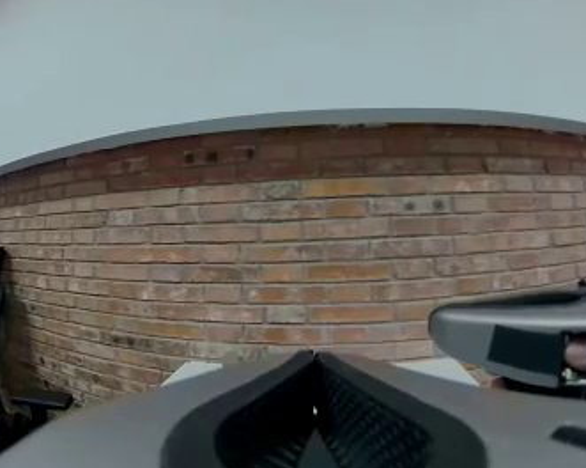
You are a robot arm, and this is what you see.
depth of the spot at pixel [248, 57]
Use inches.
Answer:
24
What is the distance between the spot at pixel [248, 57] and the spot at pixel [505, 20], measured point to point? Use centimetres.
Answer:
77
